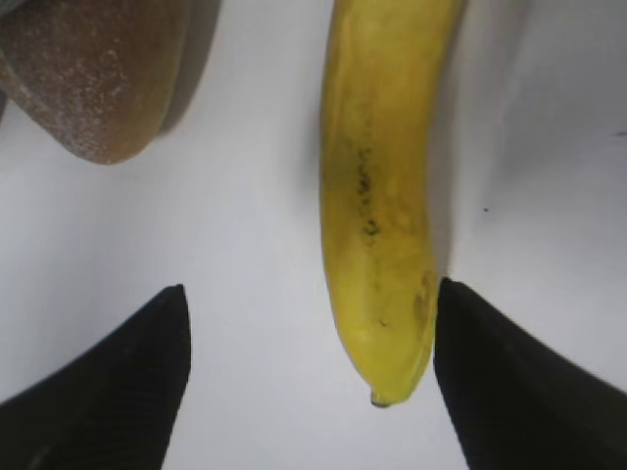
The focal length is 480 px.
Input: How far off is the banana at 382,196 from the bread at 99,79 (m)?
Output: ~0.091 metres
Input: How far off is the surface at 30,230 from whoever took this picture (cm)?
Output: ~23.5 centimetres
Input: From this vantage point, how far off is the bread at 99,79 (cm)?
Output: ~14.4 centimetres
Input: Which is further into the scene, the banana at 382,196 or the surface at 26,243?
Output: the surface at 26,243
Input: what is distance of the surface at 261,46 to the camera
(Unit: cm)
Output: ~17.8 centimetres
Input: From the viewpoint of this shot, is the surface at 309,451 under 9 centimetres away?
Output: no
